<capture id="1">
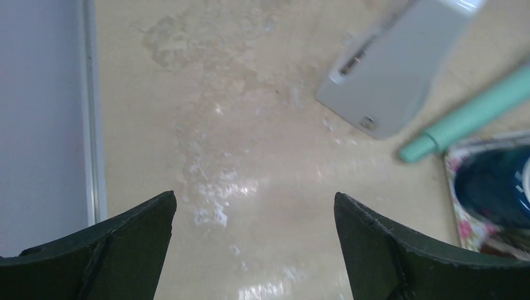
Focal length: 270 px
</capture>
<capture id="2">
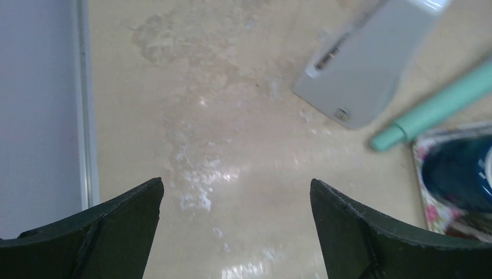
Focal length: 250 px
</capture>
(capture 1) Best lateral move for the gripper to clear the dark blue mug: left.
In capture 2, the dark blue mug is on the right.
